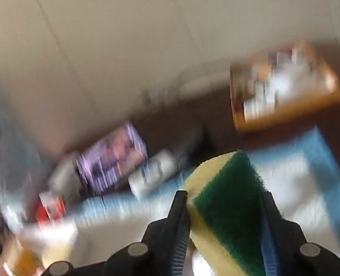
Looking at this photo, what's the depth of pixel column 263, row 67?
56.9cm

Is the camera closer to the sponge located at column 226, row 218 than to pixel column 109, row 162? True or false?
true

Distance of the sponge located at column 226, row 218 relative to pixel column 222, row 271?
3.2cm

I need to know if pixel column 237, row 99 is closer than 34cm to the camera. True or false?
false

